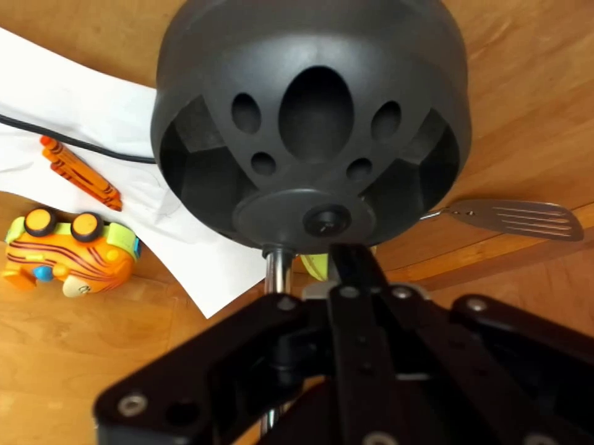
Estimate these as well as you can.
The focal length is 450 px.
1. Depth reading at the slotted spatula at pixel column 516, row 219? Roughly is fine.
The depth is 363 mm.
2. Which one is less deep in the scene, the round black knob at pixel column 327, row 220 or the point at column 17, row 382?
The round black knob at pixel column 327, row 220 is closer.
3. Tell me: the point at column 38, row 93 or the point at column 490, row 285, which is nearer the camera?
The point at column 38, row 93 is closer to the camera.
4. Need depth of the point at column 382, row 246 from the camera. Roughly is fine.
Approximately 458 mm.
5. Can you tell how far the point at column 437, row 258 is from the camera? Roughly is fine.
I'd say 473 mm.
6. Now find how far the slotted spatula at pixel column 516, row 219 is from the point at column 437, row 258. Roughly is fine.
Approximately 119 mm.
